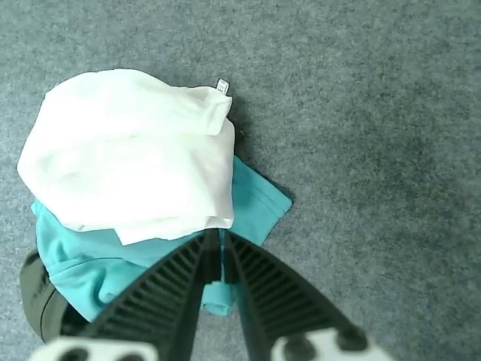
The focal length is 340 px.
> Planning a pinch grasp on the white cloth shirt at (128, 153): how wide is it?
146 millimetres
> What is the true 3D distance from the small white tag at (222, 86) to the white cloth shirt at (128, 153)?
102 millimetres
